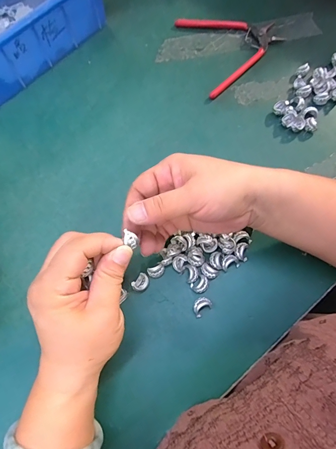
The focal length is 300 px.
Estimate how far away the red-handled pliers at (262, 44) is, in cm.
40.3
